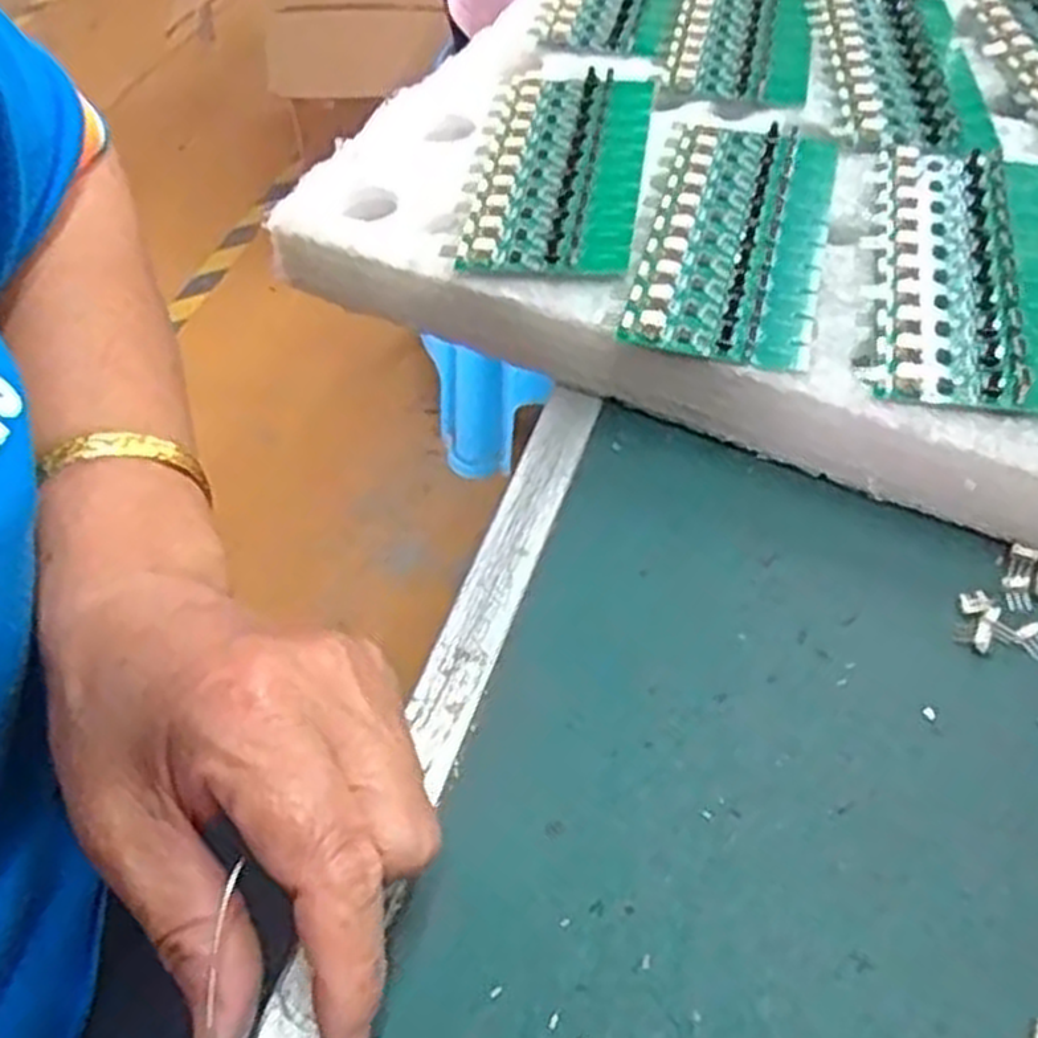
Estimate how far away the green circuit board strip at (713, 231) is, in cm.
37.6
